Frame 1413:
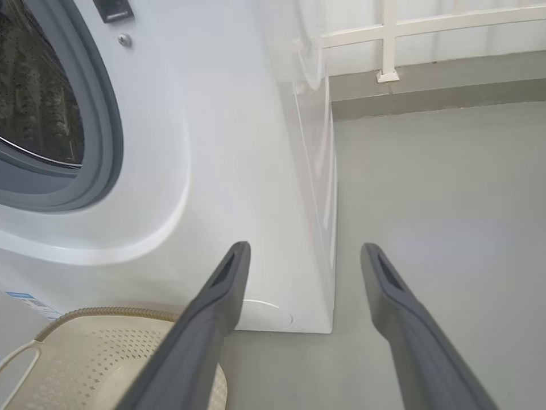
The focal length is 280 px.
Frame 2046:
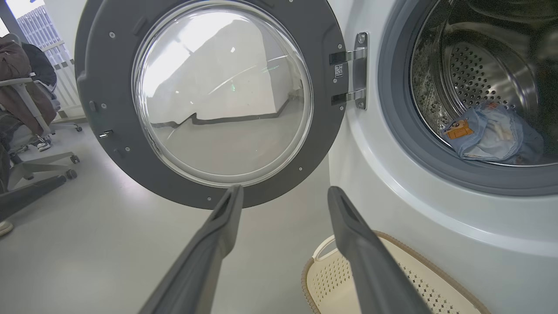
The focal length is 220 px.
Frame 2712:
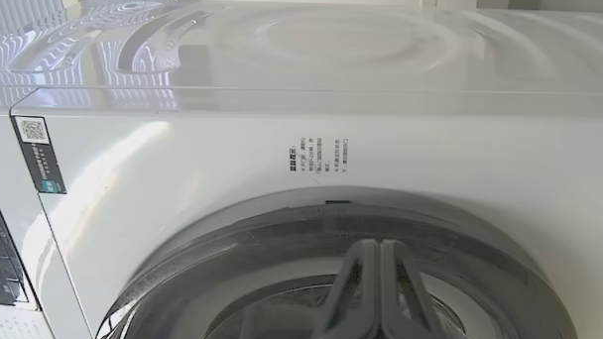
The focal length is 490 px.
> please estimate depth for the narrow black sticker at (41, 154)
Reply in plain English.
It's roughly 15.7in from the lens.
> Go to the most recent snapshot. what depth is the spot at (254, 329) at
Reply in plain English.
The spot at (254, 329) sits about 19.5in away.
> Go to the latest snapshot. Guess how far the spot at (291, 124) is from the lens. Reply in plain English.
It's about 14.4in away.
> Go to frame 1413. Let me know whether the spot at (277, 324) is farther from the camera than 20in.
No.
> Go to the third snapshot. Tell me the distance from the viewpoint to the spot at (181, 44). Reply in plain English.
Maybe 20.6in.
